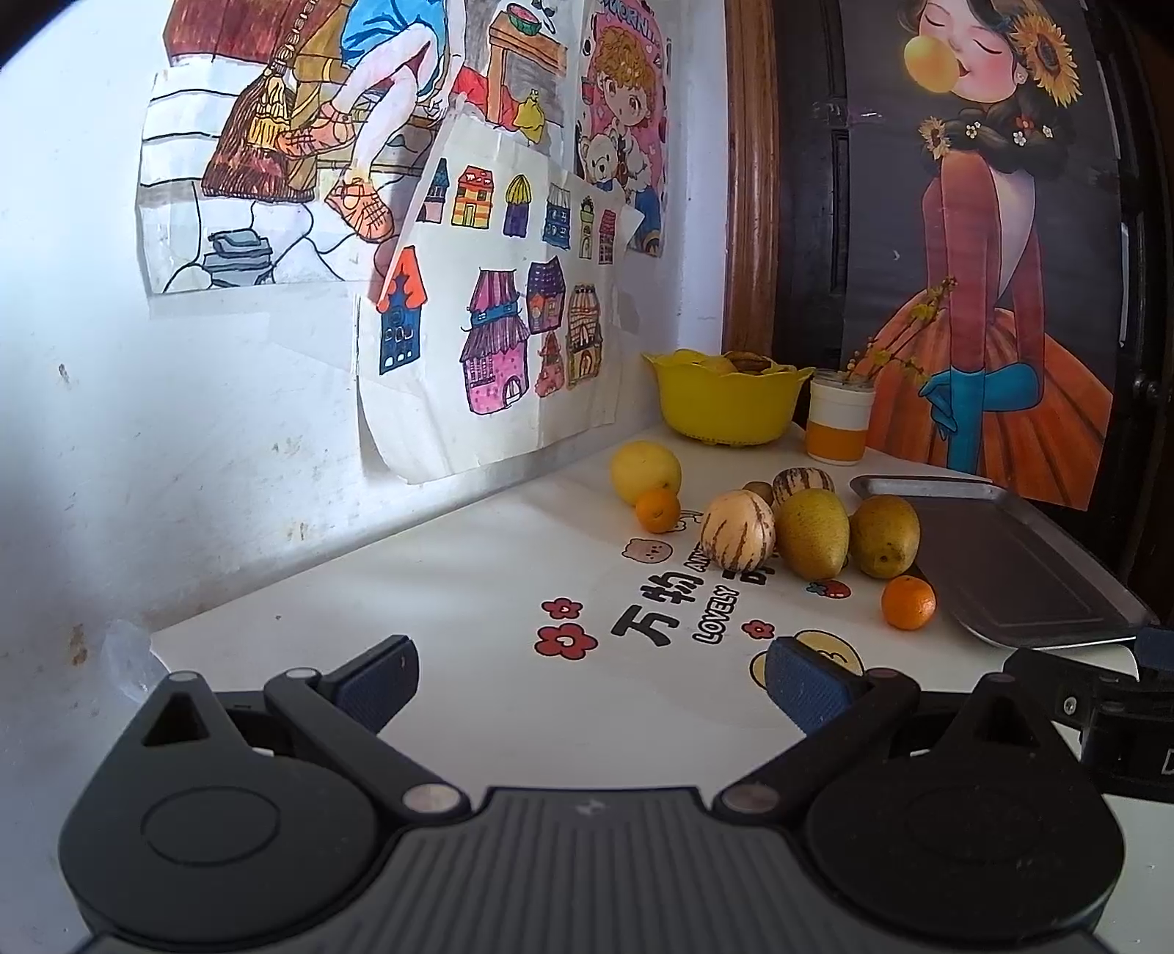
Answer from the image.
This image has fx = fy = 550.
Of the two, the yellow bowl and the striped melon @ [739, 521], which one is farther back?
yellow bowl
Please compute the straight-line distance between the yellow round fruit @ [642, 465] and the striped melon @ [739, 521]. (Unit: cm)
11.3
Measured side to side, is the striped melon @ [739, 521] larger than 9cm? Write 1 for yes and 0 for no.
0
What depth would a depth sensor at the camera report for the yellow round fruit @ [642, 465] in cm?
41.6
